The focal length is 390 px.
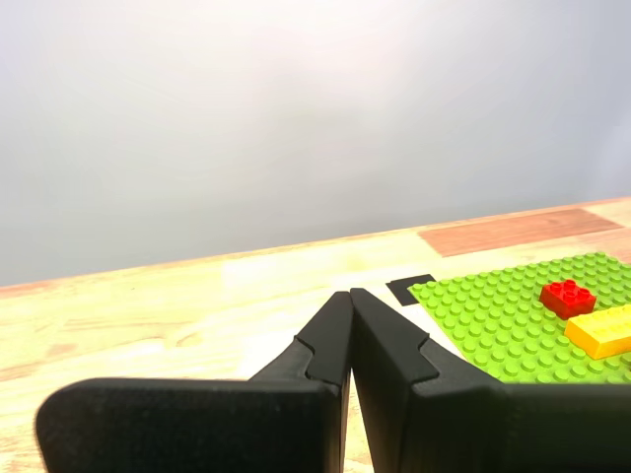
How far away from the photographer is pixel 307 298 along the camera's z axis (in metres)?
0.41

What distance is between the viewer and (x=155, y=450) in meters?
0.04

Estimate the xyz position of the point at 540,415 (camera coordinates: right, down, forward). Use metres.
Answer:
(0.021, 0.016, 0.035)

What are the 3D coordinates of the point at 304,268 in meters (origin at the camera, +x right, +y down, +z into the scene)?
(-0.010, 0.039, 0.462)

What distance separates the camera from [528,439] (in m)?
0.04

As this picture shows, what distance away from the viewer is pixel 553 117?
107.4 cm

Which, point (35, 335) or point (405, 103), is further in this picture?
point (405, 103)

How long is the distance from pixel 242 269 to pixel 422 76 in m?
0.73

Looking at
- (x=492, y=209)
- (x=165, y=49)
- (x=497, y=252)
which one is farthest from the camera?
(x=492, y=209)

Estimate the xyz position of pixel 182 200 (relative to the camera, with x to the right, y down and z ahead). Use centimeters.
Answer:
(-30.3, -8.2, 90.5)

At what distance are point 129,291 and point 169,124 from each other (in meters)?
0.51

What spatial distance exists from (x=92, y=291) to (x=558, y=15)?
1.18 meters

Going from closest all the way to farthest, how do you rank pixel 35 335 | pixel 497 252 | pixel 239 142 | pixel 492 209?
pixel 35 335 → pixel 497 252 → pixel 239 142 → pixel 492 209

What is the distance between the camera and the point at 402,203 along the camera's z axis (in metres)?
1.06

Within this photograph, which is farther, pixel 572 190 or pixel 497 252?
pixel 572 190

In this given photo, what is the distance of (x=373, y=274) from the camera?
1.460ft

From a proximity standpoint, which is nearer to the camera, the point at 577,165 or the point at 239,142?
the point at 239,142

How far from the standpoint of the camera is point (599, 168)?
3.895 ft

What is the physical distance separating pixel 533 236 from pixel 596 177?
0.92 meters

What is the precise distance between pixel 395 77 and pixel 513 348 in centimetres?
76.4

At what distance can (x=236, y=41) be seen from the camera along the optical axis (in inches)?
31.68

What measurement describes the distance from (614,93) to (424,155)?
23.59 inches

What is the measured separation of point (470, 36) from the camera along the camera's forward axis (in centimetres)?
92.6
